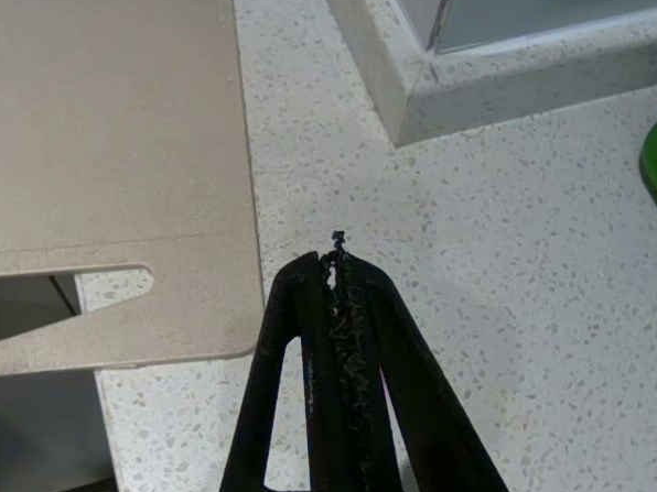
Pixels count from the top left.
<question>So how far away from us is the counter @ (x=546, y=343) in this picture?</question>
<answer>approx. 13.0 in</answer>
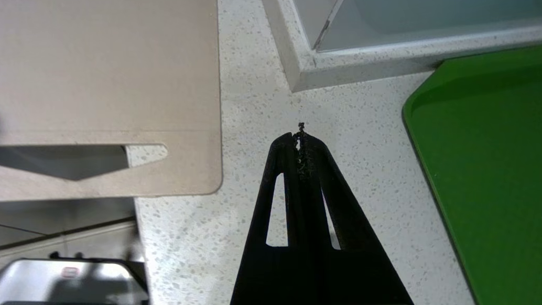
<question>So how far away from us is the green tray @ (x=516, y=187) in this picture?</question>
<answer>approx. 14.3 in</answer>
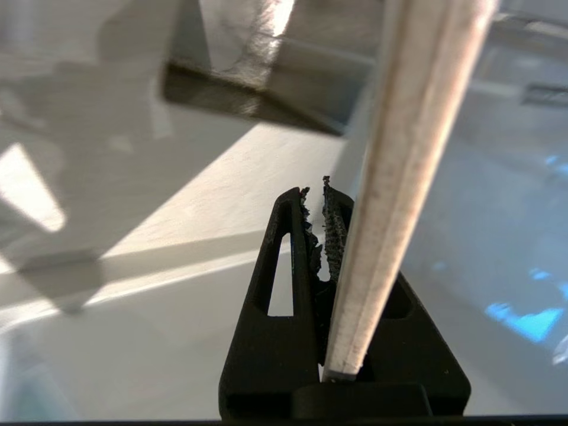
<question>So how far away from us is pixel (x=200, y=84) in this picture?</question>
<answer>approx. 13.9 in</answer>
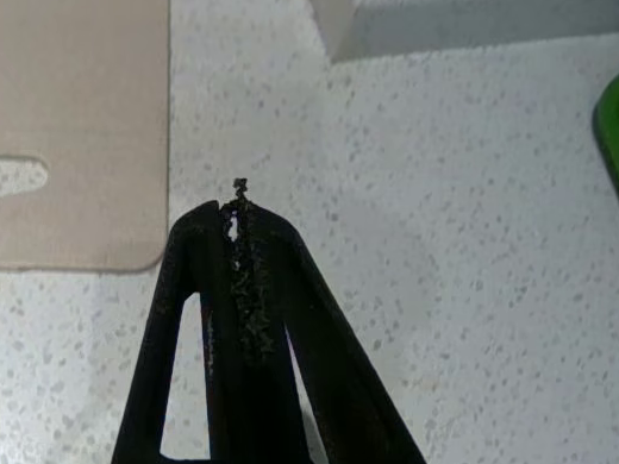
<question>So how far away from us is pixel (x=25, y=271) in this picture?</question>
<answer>approx. 11.3 in</answer>
